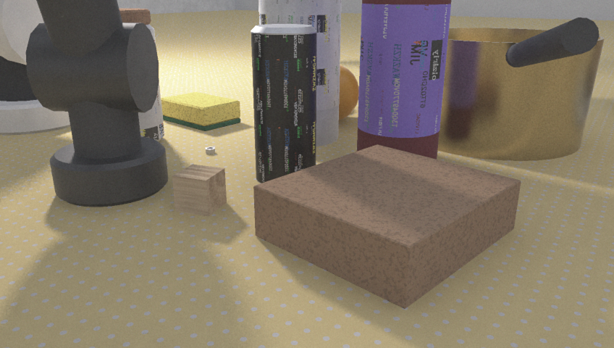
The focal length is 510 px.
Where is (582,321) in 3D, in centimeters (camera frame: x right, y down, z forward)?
(14.3, 7.6, 26.5)

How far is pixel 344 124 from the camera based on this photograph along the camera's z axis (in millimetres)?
651

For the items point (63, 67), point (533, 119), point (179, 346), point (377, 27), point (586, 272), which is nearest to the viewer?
point (179, 346)

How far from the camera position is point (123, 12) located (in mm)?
503

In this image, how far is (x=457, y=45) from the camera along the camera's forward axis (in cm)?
49.8

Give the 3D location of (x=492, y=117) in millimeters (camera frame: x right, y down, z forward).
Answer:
(182, -55, 502)

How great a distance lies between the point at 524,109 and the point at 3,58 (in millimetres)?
576

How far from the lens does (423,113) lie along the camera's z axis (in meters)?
0.44

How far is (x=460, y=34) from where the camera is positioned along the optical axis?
2.155ft

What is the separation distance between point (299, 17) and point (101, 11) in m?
0.20

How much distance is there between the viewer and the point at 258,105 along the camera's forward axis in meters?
0.42

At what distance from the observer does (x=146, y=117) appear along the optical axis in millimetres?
543

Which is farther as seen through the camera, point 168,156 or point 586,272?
point 168,156

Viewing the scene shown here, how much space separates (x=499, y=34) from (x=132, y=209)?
0.50m

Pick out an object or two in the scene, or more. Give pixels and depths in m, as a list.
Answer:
- can (284, 98): 0.404 m
- cube (199, 189): 0.382 m
- pot (515, 96): 0.490 m
- sponge (200, 111): 0.611 m

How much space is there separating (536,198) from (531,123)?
4.26 inches

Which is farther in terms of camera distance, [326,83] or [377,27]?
[326,83]

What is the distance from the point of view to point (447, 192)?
331 mm
